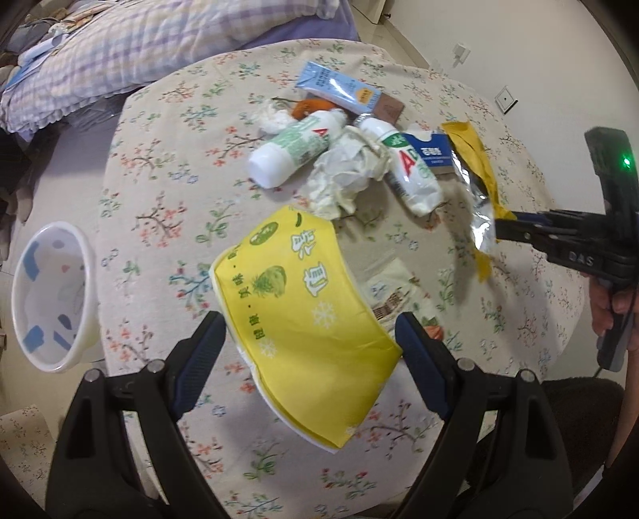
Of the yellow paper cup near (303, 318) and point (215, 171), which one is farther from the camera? point (215, 171)
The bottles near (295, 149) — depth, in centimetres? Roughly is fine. 19 centimetres
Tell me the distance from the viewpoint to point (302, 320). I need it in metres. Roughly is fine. 0.10 metres
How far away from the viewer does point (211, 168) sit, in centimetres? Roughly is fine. 21 centimetres
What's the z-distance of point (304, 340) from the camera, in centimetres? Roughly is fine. 10 centimetres
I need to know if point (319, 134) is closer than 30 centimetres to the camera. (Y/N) Y
